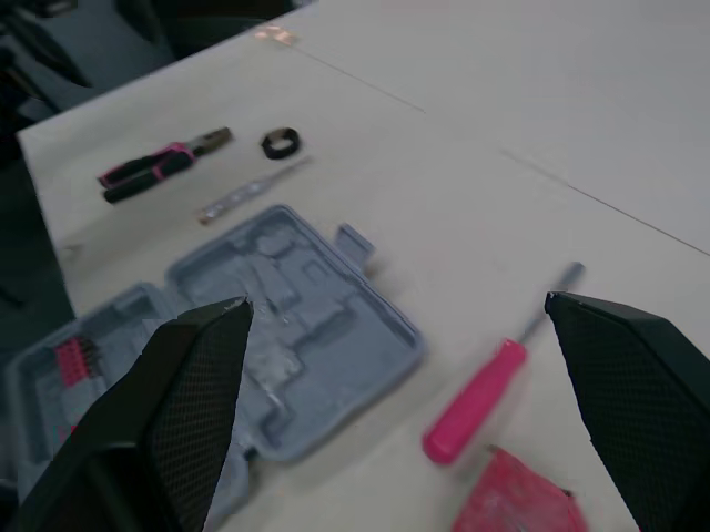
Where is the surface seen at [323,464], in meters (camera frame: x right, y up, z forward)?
(-0.020, -0.116, 0.255)

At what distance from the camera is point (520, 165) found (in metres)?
0.413

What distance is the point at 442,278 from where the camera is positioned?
1.101 ft

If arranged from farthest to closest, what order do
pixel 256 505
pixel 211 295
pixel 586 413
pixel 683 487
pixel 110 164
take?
pixel 110 164 → pixel 211 295 → pixel 256 505 → pixel 586 413 → pixel 683 487

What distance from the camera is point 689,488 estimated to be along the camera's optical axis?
60mm

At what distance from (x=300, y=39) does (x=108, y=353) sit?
1.882 feet

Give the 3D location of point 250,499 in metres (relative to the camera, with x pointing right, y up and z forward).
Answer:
(-0.061, -0.133, 0.247)

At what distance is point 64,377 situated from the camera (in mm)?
306

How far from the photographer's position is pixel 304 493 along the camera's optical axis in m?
0.246

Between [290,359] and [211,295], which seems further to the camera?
[211,295]

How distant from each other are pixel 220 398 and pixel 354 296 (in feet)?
0.792

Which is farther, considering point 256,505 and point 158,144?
point 158,144

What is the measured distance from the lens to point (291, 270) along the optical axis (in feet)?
1.129

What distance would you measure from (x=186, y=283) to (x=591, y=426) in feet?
1.090

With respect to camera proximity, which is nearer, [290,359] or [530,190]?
[290,359]

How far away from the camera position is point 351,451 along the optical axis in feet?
0.846

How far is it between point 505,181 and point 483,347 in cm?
18.2

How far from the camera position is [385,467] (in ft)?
0.822

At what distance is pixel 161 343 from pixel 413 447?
0.218 m

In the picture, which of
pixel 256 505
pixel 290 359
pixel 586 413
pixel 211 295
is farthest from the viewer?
pixel 211 295

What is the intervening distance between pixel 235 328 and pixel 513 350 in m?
0.215

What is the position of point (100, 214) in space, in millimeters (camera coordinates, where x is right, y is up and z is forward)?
(-276, 58, 463)

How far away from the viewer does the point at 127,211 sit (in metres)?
0.459
